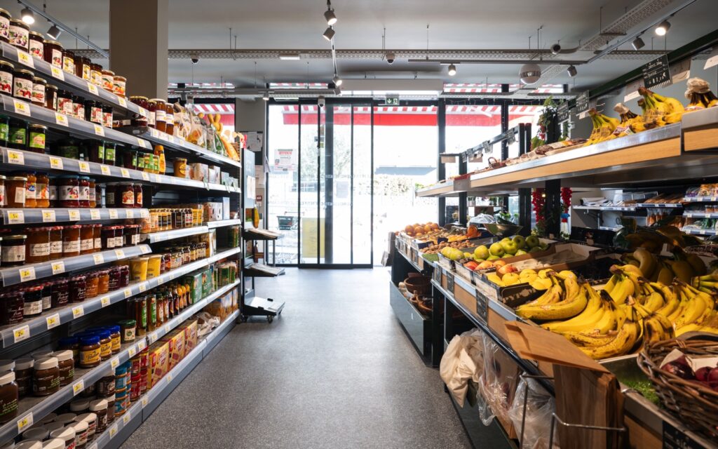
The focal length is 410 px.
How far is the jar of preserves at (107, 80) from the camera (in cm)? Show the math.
Edges: (108, 70), (107, 90)
Actual span ≈ 11.9 cm
Apparent span = sqrt((108 - 107)^2 + (90 - 70)^2) = 20 px
Distance = focal length * actual span / apparent span = 410 * 11.9 / 20 = 243.9 cm
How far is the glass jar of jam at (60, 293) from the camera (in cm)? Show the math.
Edges: (60, 278), (60, 306)
Actual span ≈ 13.9 cm
Apparent span = 306 - 278 = 28 px
Distance = focal length * actual span / apparent span = 410 * 13.9 / 28 = 203.5 cm
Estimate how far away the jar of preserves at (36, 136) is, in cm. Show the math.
Edges: (37, 124), (37, 152)
Actual span ≈ 12.4 cm
Apparent span = 152 - 124 = 28 px
Distance = focal length * actual span / apparent span = 410 * 12.4 / 28 = 181.6 cm
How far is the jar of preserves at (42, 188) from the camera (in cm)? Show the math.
Edges: (43, 174), (42, 208)
Actual span ≈ 15.7 cm
Apparent span = sqrt((43 - 42)^2 + (208 - 174)^2) = 34 px
Distance = focal length * actual span / apparent span = 410 * 15.7 / 34 = 189.3 cm
